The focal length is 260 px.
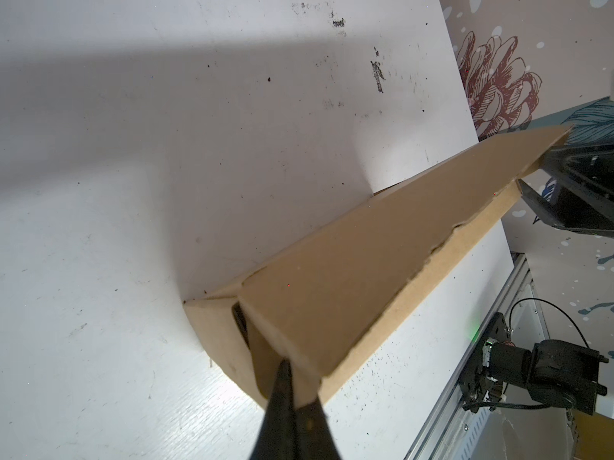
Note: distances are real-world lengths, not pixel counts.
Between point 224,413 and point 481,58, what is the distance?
787mm

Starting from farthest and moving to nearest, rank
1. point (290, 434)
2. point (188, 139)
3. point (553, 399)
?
point (553, 399), point (188, 139), point (290, 434)

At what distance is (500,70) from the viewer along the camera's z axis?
58.5 cm

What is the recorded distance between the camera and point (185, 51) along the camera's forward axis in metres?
0.24

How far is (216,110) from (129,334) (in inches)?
8.12

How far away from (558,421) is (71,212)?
3.640 feet

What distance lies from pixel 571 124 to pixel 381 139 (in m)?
0.44

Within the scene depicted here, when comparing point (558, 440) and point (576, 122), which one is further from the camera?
point (558, 440)

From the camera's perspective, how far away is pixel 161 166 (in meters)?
0.22

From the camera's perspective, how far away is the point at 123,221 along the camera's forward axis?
204 millimetres

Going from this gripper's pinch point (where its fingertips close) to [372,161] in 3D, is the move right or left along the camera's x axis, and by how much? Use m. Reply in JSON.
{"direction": "right", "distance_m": 0.103}

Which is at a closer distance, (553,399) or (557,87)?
(553,399)

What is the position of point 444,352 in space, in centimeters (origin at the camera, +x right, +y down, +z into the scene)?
(23.3, 19.5, 46.1)

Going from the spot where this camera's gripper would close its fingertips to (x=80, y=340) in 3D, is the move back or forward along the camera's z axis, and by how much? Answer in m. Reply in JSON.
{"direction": "forward", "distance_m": 0.089}

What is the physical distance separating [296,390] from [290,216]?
0.754 feet

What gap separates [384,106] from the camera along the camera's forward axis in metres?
0.41

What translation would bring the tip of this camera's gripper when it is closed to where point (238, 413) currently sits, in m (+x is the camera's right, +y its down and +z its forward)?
(-0.060, 0.117, 0.155)

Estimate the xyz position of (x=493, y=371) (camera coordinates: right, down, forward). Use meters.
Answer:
(0.334, 0.238, 0.494)

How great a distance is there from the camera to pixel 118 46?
0.21m

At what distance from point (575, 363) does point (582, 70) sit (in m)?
0.48

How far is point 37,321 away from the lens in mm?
171

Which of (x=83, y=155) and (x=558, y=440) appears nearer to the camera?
(x=83, y=155)

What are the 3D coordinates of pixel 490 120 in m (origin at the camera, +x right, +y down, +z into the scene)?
(0.431, -0.243, 0.636)

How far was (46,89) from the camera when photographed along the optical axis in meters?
0.18

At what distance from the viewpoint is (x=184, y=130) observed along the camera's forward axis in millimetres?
236

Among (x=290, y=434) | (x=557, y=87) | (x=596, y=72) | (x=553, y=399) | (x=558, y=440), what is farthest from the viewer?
(x=558, y=440)

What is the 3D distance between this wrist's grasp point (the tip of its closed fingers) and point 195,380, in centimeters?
18.1
